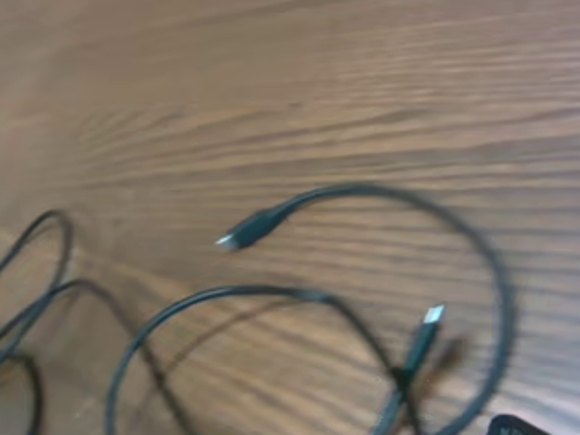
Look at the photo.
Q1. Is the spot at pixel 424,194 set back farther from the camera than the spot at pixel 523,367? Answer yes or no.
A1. yes

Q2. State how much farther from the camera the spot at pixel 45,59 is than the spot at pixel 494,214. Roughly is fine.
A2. approximately 349 mm

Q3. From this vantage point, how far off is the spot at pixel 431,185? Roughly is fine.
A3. approximately 287 mm

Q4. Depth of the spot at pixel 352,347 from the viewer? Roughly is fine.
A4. approximately 267 mm

